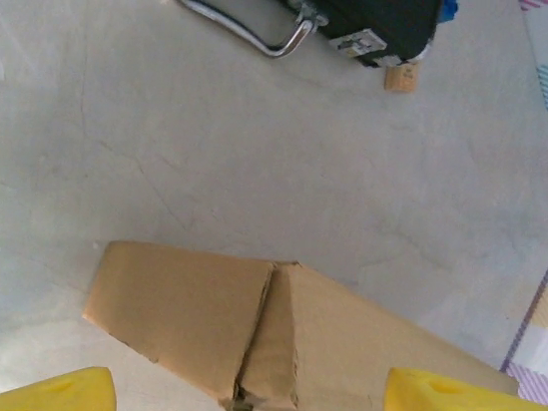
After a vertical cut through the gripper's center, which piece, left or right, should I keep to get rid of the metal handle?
Left
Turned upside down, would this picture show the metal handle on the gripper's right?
No
